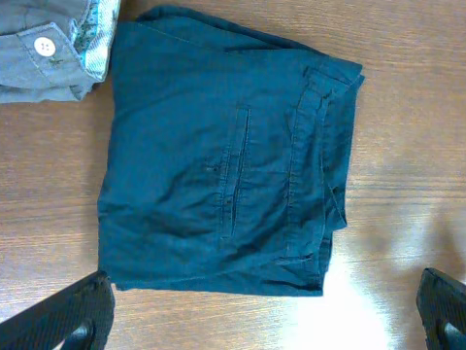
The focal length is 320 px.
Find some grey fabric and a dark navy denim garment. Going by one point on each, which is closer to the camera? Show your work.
Grey fabric: pixel (5, 74), depth ≈ 26.9 cm
Dark navy denim garment: pixel (222, 197), depth ≈ 32.3 cm
Depths: 26.9 < 32.3
Answer: grey fabric
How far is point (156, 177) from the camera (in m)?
0.306
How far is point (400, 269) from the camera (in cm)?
40.1
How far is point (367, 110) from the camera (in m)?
0.394
